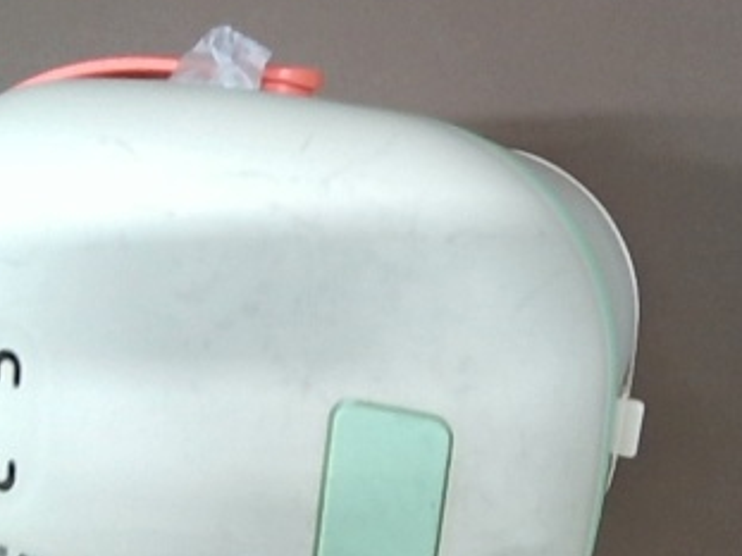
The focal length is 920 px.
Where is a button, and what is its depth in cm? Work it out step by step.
Location: (380, 499)
Edges: (320, 499), (443, 516)
Size in the image = √((443 - 320)² + (516 - 499)²) = 124 px
Physical size ≈ 2.6 cm
Distance = focal length · physical size / size in the image = 920 · 2.6 / 124 = 19.3 cm
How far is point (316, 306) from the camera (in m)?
0.185
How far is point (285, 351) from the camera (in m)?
0.188
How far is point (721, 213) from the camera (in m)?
0.339
